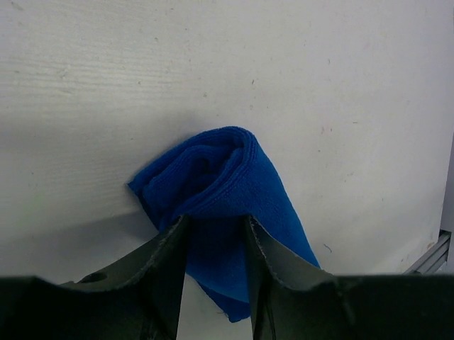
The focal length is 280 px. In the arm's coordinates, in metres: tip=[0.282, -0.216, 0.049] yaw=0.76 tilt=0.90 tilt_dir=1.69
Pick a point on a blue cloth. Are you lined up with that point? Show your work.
Blue cloth: pixel (218, 177)
Spot straight below the gripper: (216, 217)
Gap right in the picture ≈ -0.001 m
Gap up in the picture ≈ 0.023 m
Picture right, in the arm's axes = (cos(yaw), sin(yaw)) = (cos(0.76), sin(0.76)) = (0.725, 0.689)
Picture up, in the arm's axes = (-sin(yaw), cos(yaw)) = (-0.689, 0.725)
Move = gap right × picture right + gap up × picture up = -0.001 × (0.725, 0.689) + 0.023 × (-0.689, 0.725) = (-0.017, 0.016) m
Target = tip + move = (0.282, -0.216) + (-0.017, 0.016) = (0.265, -0.200) m
Distance to move = √((-0.017)² + 0.016²) = 0.023 m
Lined up (within 0.02 m)? 0.023 ≥ 0.02, so no
